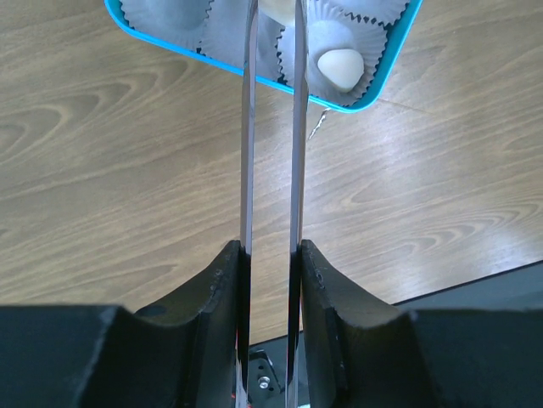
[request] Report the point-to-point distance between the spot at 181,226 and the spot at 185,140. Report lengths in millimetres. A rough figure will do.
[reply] Approximately 84 mm.
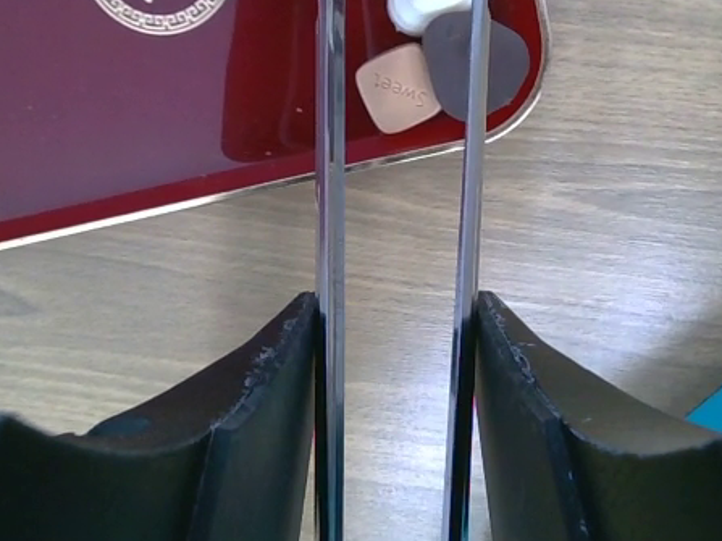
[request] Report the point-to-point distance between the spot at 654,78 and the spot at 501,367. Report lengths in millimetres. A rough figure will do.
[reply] Approximately 147 mm.
